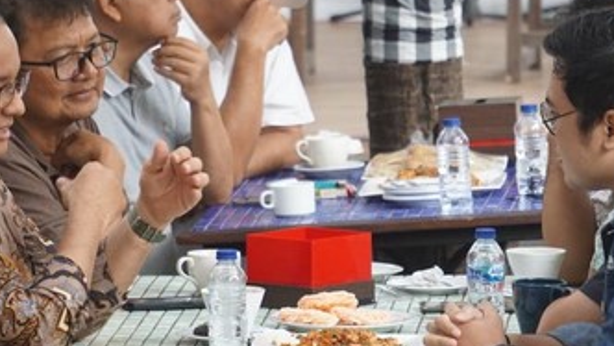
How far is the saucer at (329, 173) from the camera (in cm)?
1060.6
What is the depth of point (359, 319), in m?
7.223
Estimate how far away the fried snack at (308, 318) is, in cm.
724.9
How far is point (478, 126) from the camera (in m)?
10.902
